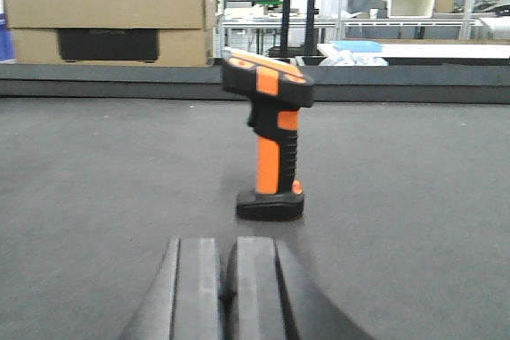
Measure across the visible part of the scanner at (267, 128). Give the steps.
Physical size: about 17.5 cm
Opposite edges: (267, 58), (267, 219)
Apparent size = 219 - 58 = 161 px
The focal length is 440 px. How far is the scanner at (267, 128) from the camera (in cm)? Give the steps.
Distance from the camera = focal length * physical size / apparent size = 440 * 17.5 / 161 = 47.8 cm
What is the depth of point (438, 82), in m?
1.000
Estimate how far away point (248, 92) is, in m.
0.433
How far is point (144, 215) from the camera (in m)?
0.506
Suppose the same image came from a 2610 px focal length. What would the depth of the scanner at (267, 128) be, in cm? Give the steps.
Distance from the camera = focal length * physical size / apparent size = 2610 * 17.5 / 161 = 283.7 cm
